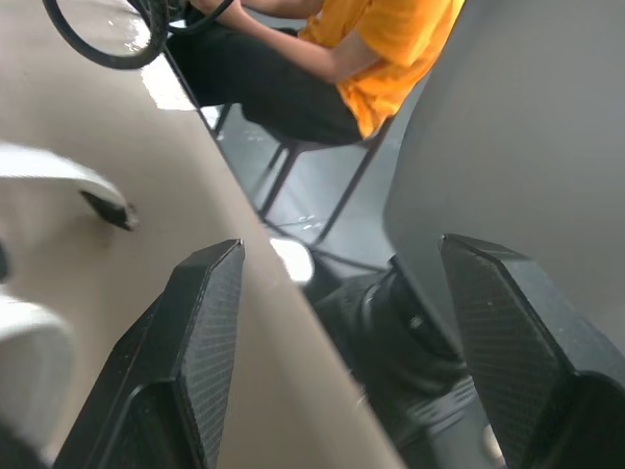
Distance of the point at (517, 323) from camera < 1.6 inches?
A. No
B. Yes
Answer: A.
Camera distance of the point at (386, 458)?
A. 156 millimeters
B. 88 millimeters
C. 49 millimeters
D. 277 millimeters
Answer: A.
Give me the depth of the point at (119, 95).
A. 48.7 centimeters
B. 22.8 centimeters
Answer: B.
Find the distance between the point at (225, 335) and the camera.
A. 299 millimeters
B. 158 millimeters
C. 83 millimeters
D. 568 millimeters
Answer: C.
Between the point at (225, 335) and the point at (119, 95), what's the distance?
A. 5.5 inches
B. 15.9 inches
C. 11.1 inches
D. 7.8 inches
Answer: D.
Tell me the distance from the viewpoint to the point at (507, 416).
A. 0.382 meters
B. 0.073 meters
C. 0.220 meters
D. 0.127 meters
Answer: B.
